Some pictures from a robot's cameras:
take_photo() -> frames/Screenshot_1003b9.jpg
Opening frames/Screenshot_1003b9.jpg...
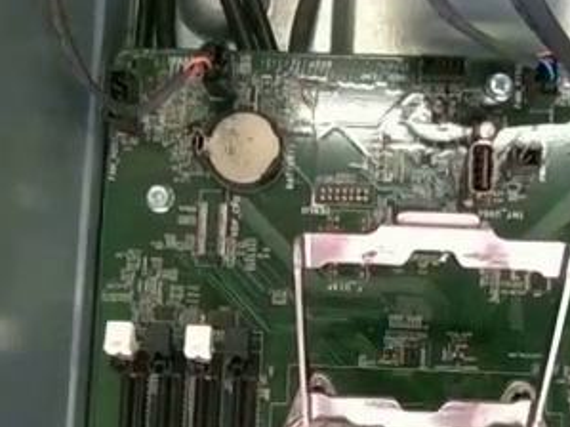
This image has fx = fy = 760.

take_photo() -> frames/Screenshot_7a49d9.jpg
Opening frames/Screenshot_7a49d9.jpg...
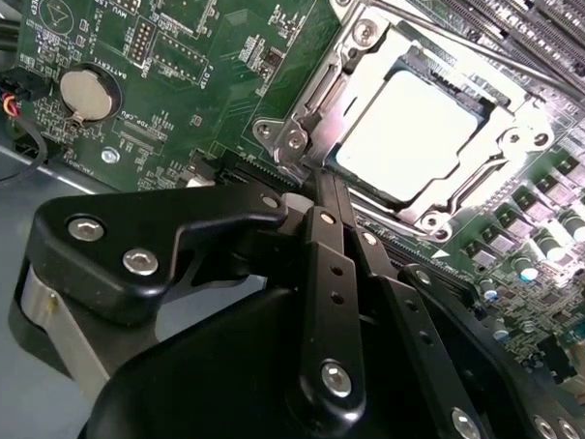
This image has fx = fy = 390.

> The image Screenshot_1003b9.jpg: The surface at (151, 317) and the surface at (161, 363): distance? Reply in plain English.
Around 2.0 centimetres, point to point.
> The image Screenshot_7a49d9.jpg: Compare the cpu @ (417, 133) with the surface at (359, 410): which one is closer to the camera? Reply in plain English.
The nearer one is the surface at (359, 410).
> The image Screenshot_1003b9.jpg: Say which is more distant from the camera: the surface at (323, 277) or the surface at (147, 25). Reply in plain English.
The surface at (147, 25).
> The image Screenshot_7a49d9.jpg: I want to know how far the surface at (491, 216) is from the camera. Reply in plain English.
It's roughly 17.0 centimetres from the lens.
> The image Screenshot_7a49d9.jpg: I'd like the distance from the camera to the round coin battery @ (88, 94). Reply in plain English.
It's 14.7 centimetres away.
